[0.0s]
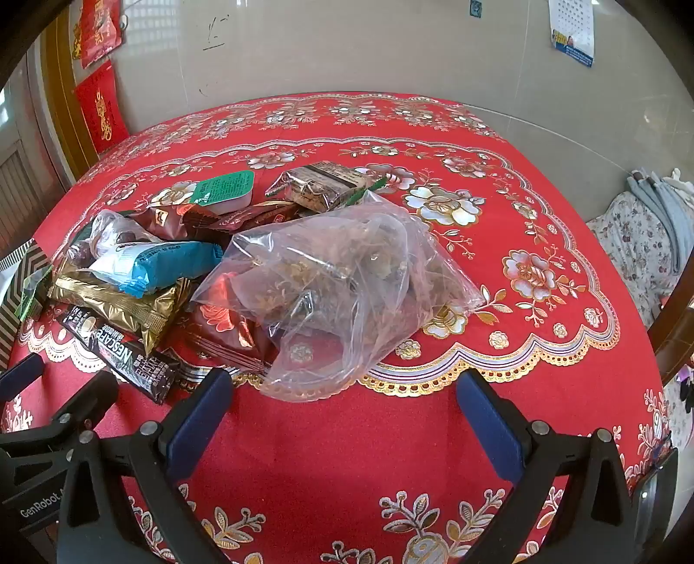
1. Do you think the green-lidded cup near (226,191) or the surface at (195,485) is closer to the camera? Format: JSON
{"value": "surface at (195,485)"}
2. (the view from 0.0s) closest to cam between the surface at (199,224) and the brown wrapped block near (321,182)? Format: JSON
{"value": "surface at (199,224)"}
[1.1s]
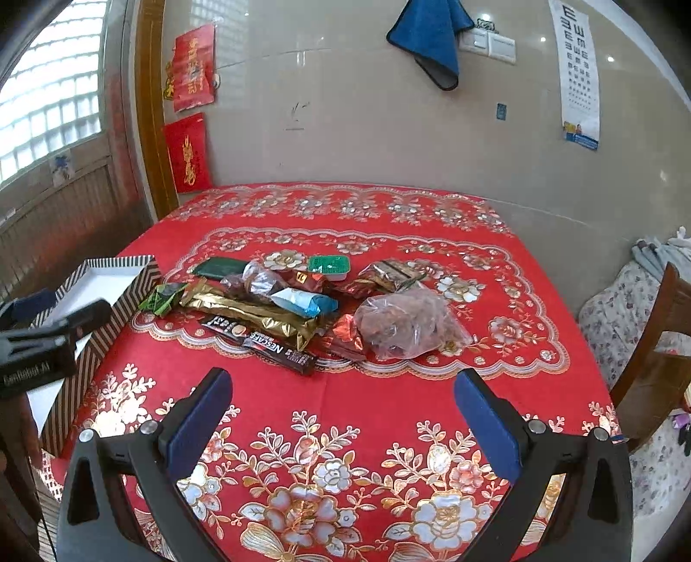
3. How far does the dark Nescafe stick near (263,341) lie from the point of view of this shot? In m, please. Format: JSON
{"value_m": 0.25}
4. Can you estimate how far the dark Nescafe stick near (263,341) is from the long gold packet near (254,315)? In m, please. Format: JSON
{"value_m": 0.03}
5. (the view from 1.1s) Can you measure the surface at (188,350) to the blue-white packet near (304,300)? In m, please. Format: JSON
{"value_m": 0.15}
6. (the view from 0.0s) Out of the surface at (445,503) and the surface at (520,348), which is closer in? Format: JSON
{"value": "surface at (445,503)"}
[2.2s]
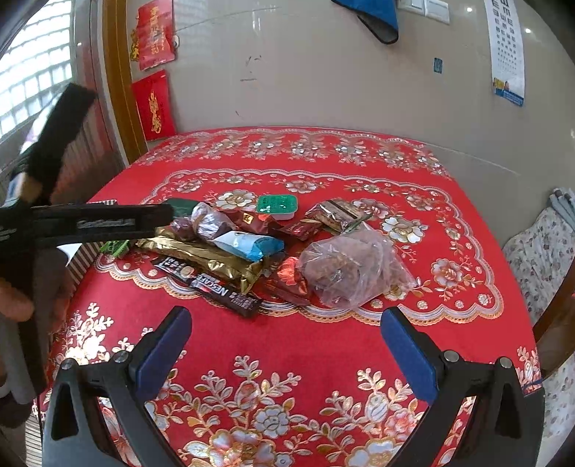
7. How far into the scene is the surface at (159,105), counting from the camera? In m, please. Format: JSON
{"value_m": 0.61}
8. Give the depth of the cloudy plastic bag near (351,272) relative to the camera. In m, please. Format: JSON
{"value_m": 0.19}
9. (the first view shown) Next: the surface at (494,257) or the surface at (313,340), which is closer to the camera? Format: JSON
{"value": "surface at (313,340)"}
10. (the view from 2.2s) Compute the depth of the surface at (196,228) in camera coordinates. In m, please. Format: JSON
{"value_m": 0.24}
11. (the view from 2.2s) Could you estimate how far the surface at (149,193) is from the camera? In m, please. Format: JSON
{"value_m": 0.38}
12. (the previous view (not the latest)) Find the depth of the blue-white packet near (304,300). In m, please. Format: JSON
{"value_m": 0.24}
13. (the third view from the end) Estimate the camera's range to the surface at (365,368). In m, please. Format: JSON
{"value_m": 0.11}
